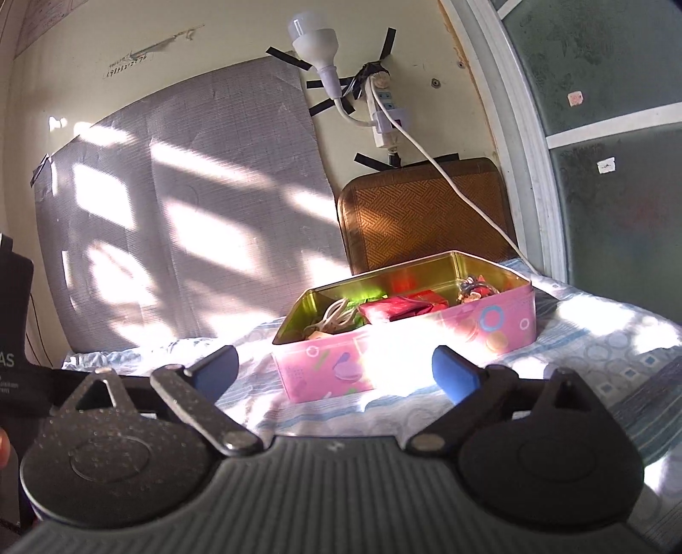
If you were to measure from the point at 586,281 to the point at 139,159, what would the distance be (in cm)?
89.9

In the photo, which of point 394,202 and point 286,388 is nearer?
point 286,388

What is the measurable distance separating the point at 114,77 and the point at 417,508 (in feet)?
2.867

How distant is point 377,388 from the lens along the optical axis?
1.009 ft

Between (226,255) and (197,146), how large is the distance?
8.98 inches

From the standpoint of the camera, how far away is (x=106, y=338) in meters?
0.609

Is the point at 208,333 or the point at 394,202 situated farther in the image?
the point at 208,333

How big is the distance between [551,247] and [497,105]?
30.9 centimetres

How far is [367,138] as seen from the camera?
0.570 m

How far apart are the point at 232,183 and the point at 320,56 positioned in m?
0.286

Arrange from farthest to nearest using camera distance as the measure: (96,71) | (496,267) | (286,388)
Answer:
1. (96,71)
2. (496,267)
3. (286,388)

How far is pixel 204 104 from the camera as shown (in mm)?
538

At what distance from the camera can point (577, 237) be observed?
435 millimetres

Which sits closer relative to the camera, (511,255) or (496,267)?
(496,267)

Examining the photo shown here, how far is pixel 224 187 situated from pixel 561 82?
24.83 inches

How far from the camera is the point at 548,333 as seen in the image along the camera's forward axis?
0.294m

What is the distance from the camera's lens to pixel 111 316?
1.973ft

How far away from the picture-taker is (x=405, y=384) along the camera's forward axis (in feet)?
0.973

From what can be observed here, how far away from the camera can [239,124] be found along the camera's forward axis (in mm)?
552

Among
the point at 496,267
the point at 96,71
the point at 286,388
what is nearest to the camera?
the point at 286,388

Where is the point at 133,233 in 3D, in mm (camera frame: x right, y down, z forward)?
(-423, -86, 573)

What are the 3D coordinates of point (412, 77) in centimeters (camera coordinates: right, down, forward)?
(16.4, -40.9, 55.5)

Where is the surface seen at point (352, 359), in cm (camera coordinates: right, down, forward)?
(1.9, 8.4, 30.4)
